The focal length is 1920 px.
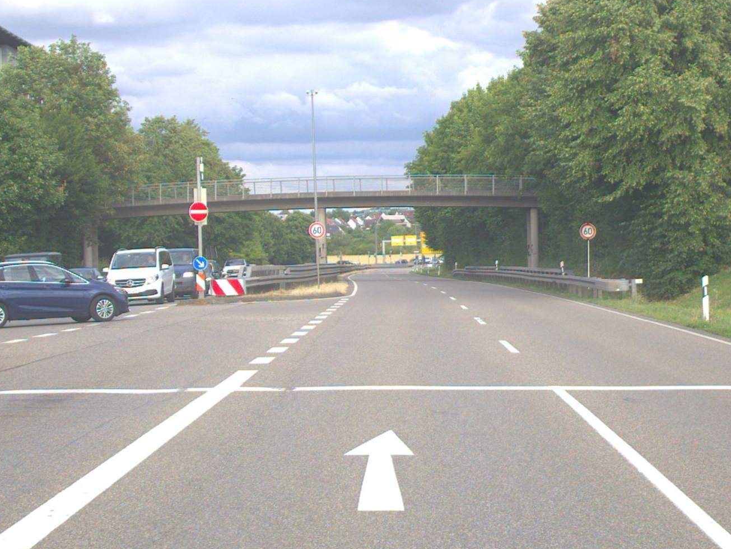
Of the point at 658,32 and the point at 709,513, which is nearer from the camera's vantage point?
the point at 709,513

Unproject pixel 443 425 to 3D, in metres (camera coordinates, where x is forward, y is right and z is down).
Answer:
(16.54, 0.67, 1.29)

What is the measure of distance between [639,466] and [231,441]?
351 centimetres

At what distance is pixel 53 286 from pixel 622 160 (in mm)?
24149

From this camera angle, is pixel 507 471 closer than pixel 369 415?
Yes

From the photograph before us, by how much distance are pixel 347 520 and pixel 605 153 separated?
5295cm

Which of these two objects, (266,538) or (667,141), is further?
(667,141)

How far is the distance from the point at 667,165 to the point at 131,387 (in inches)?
1711

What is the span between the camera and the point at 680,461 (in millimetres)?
13748

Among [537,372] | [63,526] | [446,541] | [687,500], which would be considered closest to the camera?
[446,541]

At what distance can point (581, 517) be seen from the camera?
35.7 ft

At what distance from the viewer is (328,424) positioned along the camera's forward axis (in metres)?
16.6

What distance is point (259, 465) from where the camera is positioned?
13.4 metres

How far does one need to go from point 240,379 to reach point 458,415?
5.38 metres

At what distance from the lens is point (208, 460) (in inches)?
541

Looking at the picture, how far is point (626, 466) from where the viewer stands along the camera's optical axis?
13311 mm

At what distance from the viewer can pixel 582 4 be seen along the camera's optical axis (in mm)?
70385

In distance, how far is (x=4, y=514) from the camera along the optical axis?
1114cm

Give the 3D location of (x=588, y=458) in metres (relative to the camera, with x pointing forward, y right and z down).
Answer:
(13.84, 1.61, 1.33)

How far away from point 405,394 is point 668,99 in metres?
43.5

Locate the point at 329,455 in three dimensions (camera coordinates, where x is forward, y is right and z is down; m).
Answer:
(13.93, -0.26, 1.31)

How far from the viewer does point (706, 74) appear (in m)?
61.7

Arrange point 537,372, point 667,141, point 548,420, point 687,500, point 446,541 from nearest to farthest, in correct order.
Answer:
point 446,541 → point 687,500 → point 548,420 → point 537,372 → point 667,141
